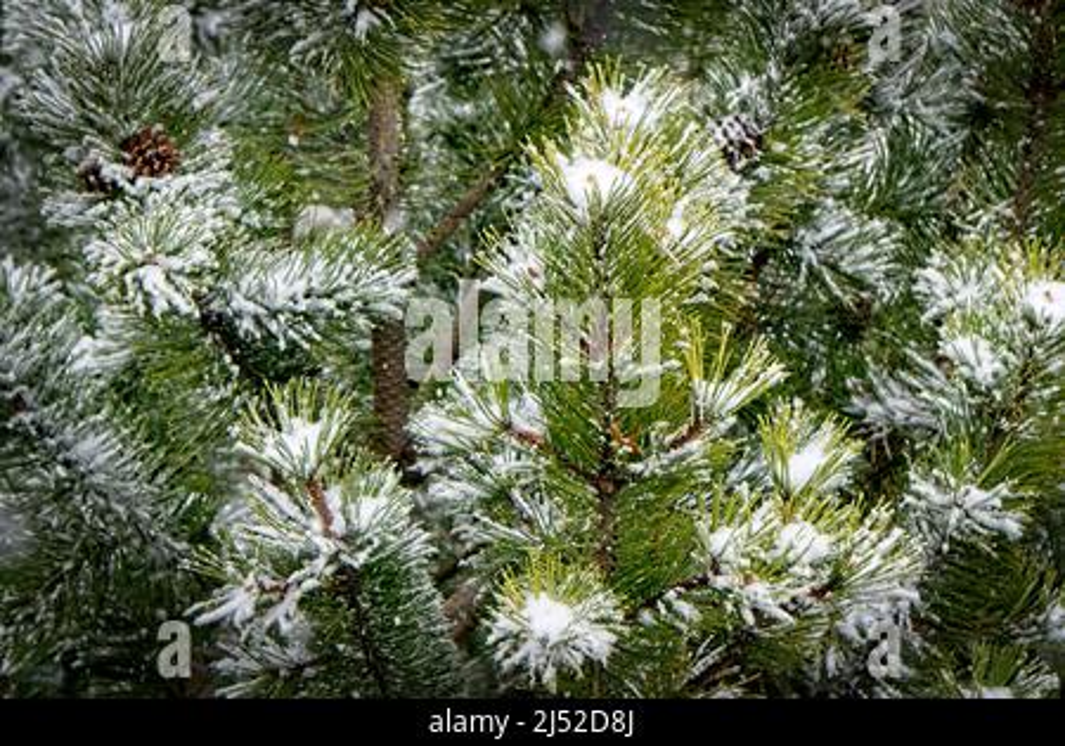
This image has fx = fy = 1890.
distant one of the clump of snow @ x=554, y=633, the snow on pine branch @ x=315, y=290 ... snow on pine branch
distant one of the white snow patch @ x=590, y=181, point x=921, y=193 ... point x=921, y=193
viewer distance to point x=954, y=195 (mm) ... 2179
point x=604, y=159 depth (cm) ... 159.9
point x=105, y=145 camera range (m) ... 1.891
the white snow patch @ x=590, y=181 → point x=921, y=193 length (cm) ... 73.3
